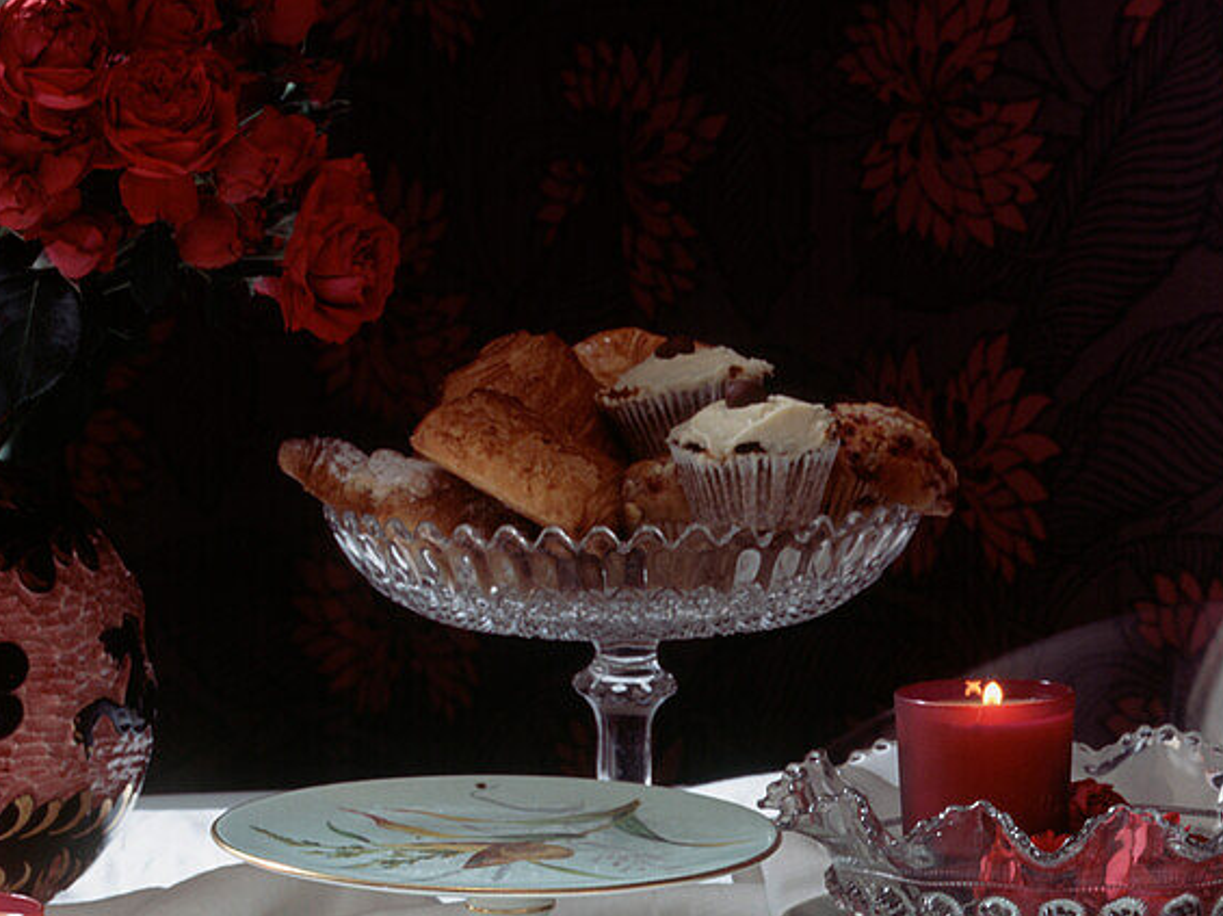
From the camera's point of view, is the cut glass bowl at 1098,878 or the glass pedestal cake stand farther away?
the glass pedestal cake stand
